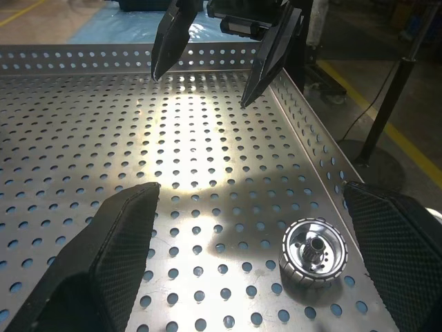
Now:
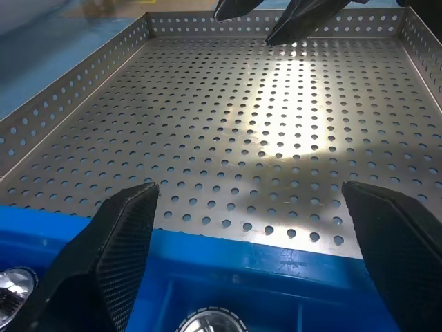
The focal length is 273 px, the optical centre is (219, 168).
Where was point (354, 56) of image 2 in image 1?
[221, 90]
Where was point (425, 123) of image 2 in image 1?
[286, 159]
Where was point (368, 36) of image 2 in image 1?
[233, 68]
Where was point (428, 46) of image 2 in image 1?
[283, 79]
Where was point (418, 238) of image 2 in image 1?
on the gripper
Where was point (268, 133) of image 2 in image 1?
hidden
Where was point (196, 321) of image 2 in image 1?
out of view
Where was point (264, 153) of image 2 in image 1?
hidden
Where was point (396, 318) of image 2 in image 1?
on the gripper
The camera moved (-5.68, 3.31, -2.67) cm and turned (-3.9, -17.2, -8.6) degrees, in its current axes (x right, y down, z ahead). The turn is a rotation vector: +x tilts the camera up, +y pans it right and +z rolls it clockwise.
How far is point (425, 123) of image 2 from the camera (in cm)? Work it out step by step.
In image 1: (286, 159)
Lens distortion: too large to triangulate
Depth by eye: about 24.9 cm
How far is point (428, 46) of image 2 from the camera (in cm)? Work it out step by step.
In image 1: (283, 79)
Lens distortion: too large to triangulate
Depth by eye: about 31.7 cm
